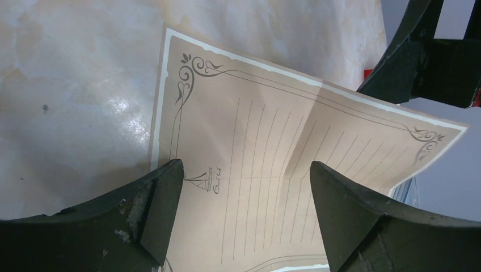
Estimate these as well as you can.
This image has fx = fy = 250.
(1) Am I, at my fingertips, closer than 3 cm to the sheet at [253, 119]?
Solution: no
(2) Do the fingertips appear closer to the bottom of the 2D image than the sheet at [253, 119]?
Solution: yes
